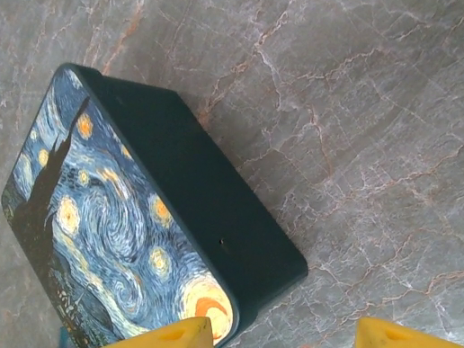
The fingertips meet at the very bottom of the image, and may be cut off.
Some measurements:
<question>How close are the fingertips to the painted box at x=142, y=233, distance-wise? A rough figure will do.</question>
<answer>4 in</answer>
